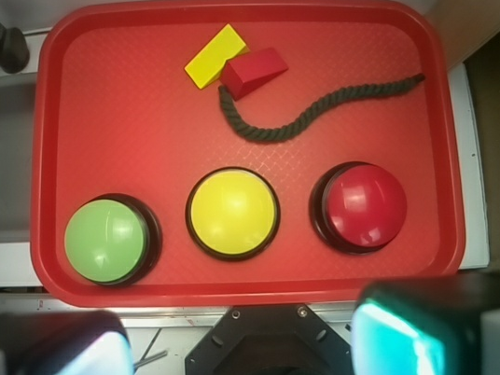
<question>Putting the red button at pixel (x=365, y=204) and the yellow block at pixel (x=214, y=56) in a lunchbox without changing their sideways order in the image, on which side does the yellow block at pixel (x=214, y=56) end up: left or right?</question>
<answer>Left</answer>
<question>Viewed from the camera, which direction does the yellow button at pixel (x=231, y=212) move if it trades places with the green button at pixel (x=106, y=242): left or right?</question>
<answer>Left</answer>
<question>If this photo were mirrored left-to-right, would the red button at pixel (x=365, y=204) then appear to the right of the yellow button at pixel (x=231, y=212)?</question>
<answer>No</answer>
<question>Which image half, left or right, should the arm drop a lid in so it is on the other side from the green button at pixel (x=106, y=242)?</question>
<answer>Right</answer>
